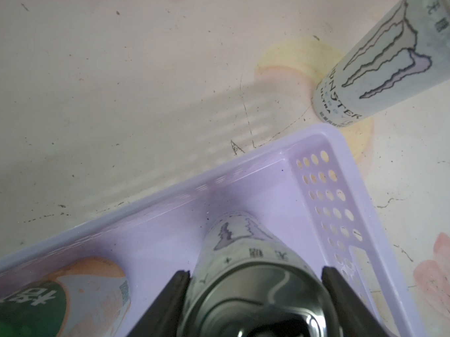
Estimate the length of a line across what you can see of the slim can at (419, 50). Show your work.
Actual size ≈ 5.2 cm
Edges: (397, 3), (435, 84)
Size in the image = √((435 - 397)² + (84 - 3)²) = 89 px
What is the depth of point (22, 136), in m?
0.196
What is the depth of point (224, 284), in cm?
6.9
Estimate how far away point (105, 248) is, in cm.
19.3
